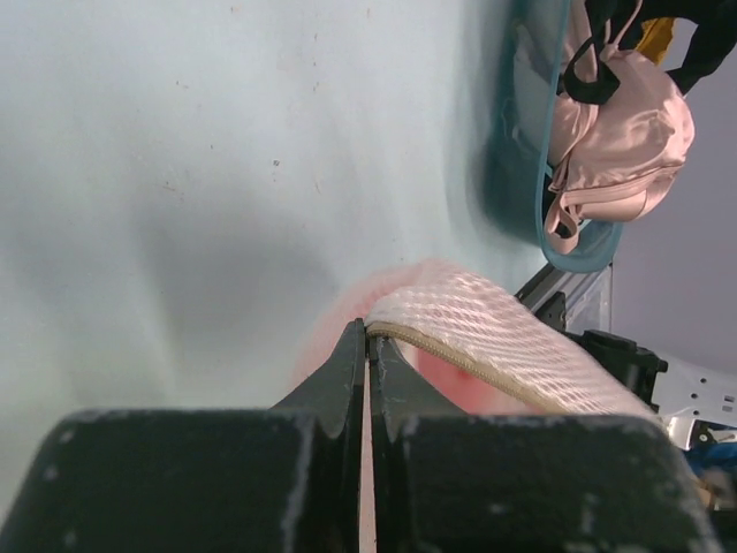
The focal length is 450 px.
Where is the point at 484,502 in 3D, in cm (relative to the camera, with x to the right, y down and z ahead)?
(0.8, 1.5, 3.1)

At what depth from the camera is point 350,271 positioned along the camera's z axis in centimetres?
34.9

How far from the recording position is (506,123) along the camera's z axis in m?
0.451

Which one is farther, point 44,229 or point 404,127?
point 404,127

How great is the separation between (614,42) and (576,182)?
124 millimetres

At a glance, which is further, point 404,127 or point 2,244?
point 404,127

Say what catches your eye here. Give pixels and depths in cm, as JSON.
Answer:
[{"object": "shiny pink garment", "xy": [628, 138], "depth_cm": 39.2}, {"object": "teal basket", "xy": [524, 173], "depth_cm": 41.1}, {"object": "pale green worktop", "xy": [173, 173], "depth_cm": 24.2}]

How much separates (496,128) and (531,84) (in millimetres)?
61

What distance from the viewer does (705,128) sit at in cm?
61.2

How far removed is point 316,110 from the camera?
0.983 feet

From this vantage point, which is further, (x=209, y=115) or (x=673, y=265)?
(x=673, y=265)

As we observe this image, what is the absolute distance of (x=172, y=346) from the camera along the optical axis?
258mm

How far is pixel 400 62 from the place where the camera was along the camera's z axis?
1.140ft

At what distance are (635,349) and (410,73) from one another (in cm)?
37.6

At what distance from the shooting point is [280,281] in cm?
30.4

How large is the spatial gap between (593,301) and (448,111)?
19.79 inches

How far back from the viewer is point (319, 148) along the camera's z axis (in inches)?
12.11

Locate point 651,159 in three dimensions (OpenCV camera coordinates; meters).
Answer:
(0.247, -0.107, 0.394)
